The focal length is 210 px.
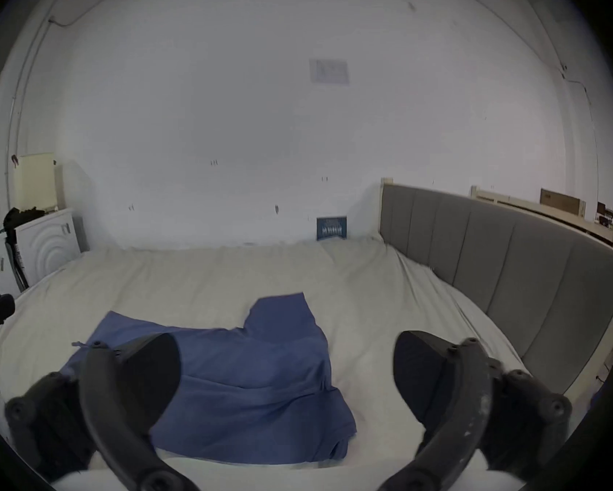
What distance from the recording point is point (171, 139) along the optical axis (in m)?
0.91

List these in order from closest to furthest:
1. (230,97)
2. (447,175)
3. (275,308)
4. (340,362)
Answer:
(340,362) < (275,308) < (230,97) < (447,175)

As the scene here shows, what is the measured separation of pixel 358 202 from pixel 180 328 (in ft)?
3.46

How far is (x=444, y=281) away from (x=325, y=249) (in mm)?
545

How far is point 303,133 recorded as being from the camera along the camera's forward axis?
998mm

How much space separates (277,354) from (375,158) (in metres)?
1.10

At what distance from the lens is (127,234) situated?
104.6 cm

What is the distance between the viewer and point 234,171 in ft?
3.36

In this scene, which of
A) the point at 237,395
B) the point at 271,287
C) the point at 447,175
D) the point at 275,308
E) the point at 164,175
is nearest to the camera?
the point at 237,395

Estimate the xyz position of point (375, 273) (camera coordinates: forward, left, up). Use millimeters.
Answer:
(701, -244, -99)

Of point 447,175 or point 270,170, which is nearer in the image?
point 270,170

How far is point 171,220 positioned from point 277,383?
113.3cm

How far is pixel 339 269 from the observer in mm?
757

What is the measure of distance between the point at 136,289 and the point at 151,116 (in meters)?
1.02

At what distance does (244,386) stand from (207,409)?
8.3 centimetres

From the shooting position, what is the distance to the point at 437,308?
0.47 meters

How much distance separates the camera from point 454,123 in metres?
1.03

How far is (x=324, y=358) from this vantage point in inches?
14.61

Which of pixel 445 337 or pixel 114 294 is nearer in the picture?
pixel 445 337

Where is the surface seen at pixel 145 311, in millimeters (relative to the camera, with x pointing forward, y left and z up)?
(478, 482, -207)

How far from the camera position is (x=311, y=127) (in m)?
0.99

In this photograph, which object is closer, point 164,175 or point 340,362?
point 340,362

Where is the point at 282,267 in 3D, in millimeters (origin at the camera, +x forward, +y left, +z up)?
(799, 94, -86)
